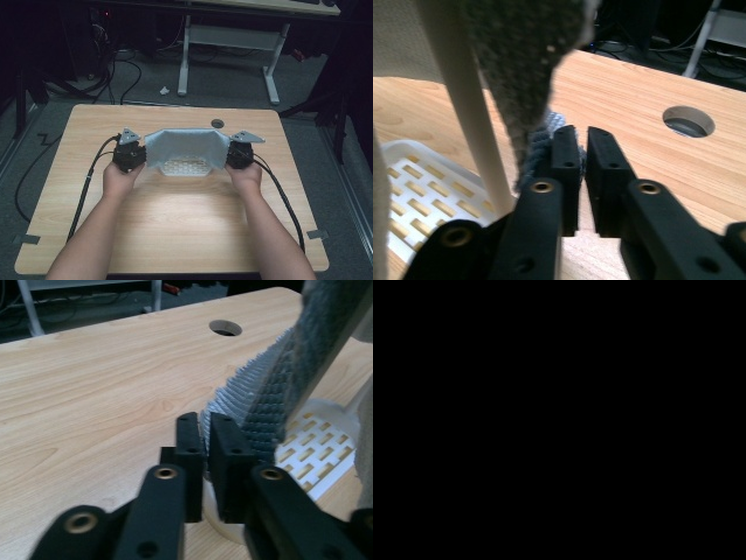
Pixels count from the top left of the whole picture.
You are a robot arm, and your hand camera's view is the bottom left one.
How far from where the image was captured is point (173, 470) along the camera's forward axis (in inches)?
2.81

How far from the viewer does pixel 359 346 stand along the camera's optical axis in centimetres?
38.9

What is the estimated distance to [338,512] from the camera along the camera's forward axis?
0.193m

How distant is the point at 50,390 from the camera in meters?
0.241

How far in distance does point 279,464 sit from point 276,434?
0.110 m

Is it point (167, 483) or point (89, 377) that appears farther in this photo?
point (89, 377)

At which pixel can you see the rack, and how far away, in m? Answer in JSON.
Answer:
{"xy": [319, 447], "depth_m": 0.220}

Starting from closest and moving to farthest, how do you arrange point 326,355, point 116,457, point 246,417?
point 326,355 → point 246,417 → point 116,457

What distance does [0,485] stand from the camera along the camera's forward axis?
17.1 centimetres

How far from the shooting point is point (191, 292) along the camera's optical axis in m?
2.131

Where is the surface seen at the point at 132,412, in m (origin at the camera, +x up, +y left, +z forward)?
(0.007, 0.051, 0.235)

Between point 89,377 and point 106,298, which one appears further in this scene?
point 106,298

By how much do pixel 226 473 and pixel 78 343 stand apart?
285 millimetres

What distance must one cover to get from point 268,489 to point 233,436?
0.026m

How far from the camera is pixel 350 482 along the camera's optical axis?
21.3 centimetres

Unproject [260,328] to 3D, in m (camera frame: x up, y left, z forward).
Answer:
(0.139, -0.112, 0.387)

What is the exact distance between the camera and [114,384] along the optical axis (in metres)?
0.259

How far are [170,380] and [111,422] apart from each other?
0.086 m
